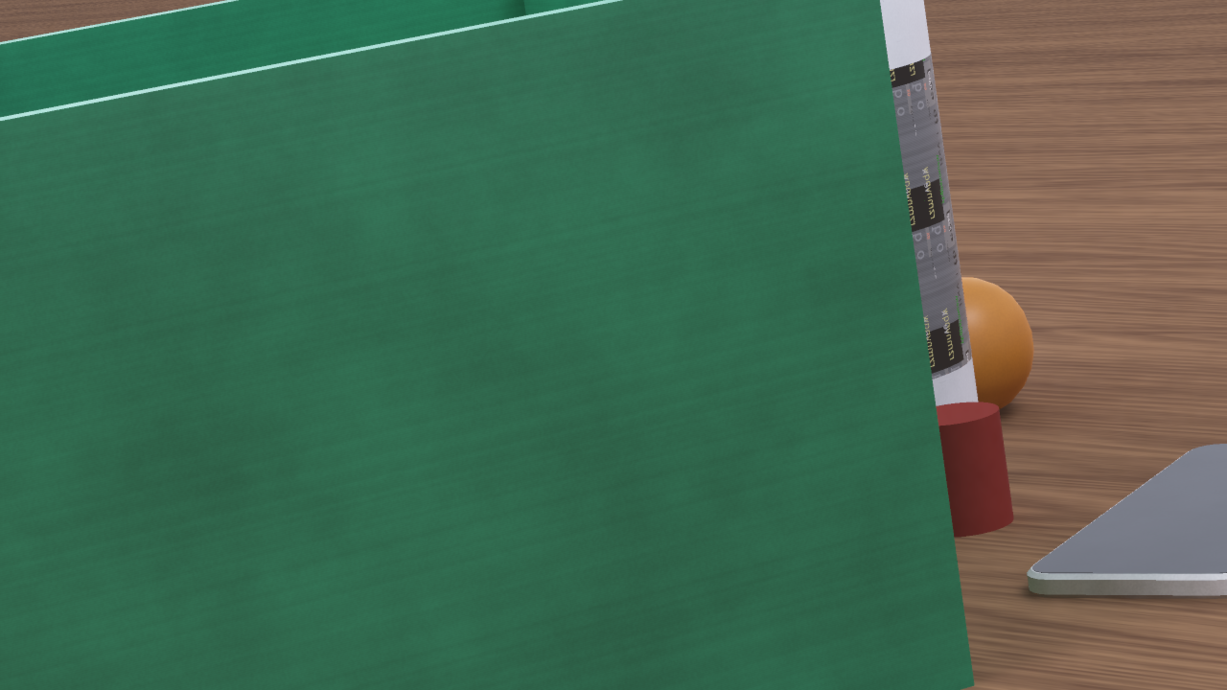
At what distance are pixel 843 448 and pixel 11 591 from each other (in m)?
0.246

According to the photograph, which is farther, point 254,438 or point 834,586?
point 834,586

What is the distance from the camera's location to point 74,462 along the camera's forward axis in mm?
911

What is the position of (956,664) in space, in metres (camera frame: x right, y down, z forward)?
(0.102, 0.095, 1.025)

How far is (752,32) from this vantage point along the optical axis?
975mm

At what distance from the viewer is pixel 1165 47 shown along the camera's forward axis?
2.401 metres

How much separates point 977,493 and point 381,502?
31.2 cm

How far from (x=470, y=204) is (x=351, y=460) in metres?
0.077

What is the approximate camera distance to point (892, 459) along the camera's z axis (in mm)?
1009

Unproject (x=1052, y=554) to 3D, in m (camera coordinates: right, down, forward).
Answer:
(0.143, 0.068, 1.127)

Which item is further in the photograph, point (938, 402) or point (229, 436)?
point (938, 402)

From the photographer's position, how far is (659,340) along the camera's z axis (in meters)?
0.975

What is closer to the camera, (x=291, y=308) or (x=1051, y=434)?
(x=291, y=308)

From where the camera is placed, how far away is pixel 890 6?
1244mm

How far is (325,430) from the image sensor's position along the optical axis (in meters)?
0.938

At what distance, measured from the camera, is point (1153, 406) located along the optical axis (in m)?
1.346

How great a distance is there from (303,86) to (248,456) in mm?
100
